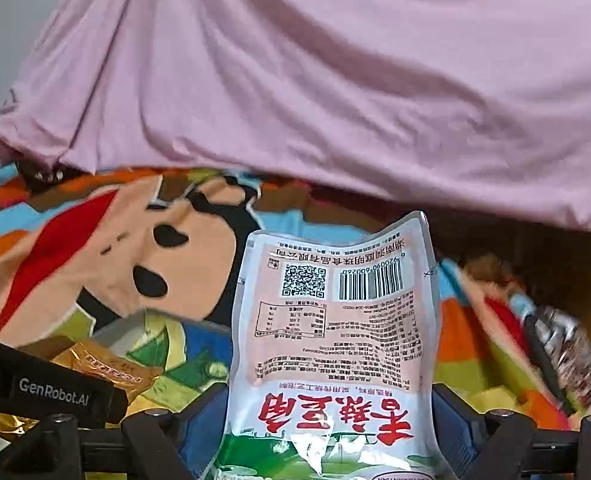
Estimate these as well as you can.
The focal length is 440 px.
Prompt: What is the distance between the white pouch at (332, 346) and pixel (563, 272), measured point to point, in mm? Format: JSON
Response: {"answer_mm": 655}

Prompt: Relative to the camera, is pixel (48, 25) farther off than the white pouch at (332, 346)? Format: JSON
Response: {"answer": true}

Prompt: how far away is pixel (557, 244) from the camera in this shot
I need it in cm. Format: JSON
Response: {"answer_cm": 68.0}

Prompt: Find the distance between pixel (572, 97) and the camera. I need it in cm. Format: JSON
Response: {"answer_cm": 47.2}

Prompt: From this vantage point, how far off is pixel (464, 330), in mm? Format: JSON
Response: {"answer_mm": 413}

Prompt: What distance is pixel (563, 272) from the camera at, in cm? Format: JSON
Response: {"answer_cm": 64.6}

